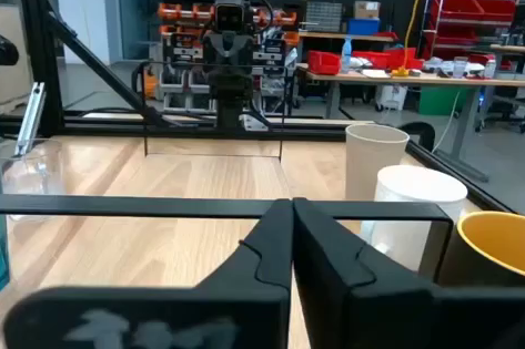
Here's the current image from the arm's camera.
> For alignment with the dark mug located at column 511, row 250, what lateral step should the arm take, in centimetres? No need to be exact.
18 cm to the right
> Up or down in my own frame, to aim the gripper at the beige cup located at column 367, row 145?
down
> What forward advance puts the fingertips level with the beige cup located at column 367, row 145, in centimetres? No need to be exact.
33 cm
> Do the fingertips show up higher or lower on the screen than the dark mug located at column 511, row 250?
higher
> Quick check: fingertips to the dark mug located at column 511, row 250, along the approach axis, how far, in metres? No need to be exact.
0.13 m
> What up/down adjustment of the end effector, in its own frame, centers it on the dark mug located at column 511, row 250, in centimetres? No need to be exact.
11 cm down
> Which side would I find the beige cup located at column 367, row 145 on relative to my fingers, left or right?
right
